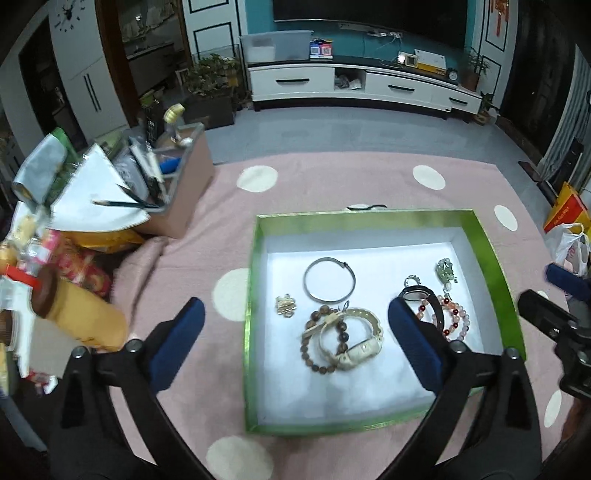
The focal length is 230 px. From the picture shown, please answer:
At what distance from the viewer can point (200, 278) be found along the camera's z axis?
10.74 inches

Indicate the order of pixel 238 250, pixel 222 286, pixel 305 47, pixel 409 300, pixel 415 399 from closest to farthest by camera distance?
pixel 415 399 < pixel 409 300 < pixel 222 286 < pixel 238 250 < pixel 305 47

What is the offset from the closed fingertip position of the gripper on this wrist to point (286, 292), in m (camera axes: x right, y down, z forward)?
(-0.011, 0.033, 0.127)

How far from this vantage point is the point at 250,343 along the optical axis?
16.2 cm

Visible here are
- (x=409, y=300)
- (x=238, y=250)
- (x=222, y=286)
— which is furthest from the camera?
(x=238, y=250)

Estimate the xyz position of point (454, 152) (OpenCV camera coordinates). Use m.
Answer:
(1.109, -0.568, 1.224)

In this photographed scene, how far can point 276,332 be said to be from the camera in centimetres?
23.0

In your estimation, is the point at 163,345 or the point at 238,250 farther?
the point at 238,250

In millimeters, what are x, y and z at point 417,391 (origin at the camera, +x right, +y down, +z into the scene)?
(132, 171, 175)

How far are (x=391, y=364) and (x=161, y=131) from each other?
48.5cm

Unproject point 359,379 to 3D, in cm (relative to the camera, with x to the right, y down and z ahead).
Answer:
(6.6, 15.0, 19.4)

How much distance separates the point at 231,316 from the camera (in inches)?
9.58

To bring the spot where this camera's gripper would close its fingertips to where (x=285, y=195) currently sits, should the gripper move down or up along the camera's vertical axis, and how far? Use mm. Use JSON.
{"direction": "up", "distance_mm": 96}

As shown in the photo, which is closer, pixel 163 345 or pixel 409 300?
pixel 163 345

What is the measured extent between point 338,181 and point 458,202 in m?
0.232

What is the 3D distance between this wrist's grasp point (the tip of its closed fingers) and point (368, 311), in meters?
0.120

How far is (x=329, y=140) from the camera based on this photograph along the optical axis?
1.256 m

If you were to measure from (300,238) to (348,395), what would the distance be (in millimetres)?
184

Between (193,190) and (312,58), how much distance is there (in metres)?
1.533

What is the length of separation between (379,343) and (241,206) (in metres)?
0.271

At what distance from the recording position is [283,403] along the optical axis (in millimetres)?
182

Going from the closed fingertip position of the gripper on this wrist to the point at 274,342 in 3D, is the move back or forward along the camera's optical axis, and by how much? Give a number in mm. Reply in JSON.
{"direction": "forward", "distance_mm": 92}

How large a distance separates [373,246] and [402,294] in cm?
7.2

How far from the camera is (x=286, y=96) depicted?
1448 millimetres

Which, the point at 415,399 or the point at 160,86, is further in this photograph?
the point at 160,86

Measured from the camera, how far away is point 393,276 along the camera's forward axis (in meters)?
0.261

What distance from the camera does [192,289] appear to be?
264 millimetres
